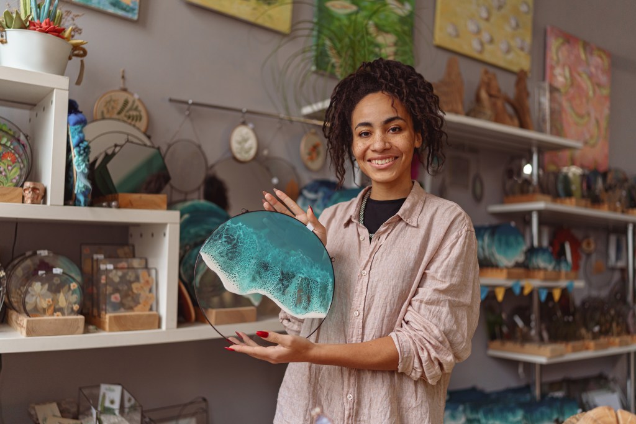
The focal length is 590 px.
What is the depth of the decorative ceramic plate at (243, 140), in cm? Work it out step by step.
Edges: (243, 123), (243, 162)
Real size ≈ 14.4 cm
Apparent size = 162 - 123 = 39 px
Depth = focal length · real size / apparent size = 590 · 14.4 / 39 = 217.8 cm
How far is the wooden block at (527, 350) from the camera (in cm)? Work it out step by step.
Edges: (488, 347), (566, 351)
Real size ≈ 37.5 cm
Apparent size = √((566 - 488)² + (351 - 347)²) = 78 px
Depth = focal length · real size / apparent size = 590 · 37.5 / 78 = 283.7 cm
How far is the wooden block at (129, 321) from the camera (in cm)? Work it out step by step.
Edges: (91, 323), (160, 319)
Real size ≈ 18.7 cm
Apparent size = √((160 - 91)² + (323 - 319)²) = 69 px
Depth = focal length · real size / apparent size = 590 · 18.7 / 69 = 159.9 cm
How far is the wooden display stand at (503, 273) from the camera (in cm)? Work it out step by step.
Edges: (479, 272), (527, 273)
Real size ≈ 21.6 cm
Apparent size = √((527 - 479)² + (273 - 272)²) = 48 px
Depth = focal length · real size / apparent size = 590 · 21.6 / 48 = 265.5 cm
